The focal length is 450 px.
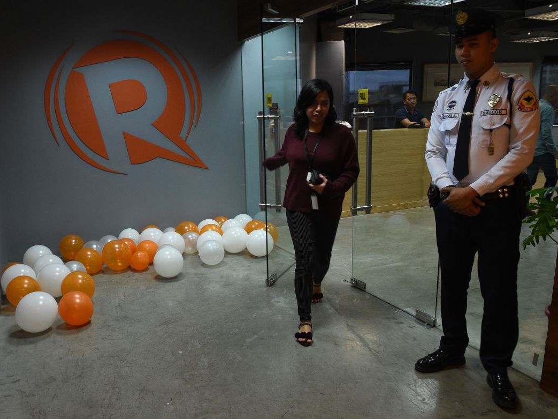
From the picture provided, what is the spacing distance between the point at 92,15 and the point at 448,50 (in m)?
3.46

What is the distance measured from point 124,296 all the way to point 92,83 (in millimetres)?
2225

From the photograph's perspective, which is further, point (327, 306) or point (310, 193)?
point (327, 306)

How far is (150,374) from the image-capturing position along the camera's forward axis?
8.29 feet

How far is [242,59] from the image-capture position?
5276 millimetres

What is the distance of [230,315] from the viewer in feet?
10.6

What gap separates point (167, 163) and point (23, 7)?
1.94 m

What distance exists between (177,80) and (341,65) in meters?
3.80

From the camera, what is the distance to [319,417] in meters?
2.12

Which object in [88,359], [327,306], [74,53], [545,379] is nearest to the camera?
[545,379]

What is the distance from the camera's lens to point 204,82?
16.7ft

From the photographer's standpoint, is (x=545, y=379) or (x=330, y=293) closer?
(x=545, y=379)

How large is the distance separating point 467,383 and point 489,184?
1.07 m

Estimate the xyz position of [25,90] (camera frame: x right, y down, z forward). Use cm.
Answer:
(-238, -111, 422)

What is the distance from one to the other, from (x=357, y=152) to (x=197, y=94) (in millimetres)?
2788

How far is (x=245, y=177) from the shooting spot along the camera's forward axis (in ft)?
18.0

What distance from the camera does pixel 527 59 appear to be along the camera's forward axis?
2281 millimetres

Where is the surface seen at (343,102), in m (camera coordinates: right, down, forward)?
(1.13, -1.88, 7.93)

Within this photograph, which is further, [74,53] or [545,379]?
[74,53]

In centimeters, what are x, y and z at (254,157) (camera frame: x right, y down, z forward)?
(-30, -63, 548)

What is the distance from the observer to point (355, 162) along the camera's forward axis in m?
2.83

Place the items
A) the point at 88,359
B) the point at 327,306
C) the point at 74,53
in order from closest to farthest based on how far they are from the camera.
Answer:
the point at 88,359
the point at 327,306
the point at 74,53

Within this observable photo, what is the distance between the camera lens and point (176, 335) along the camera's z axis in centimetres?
298
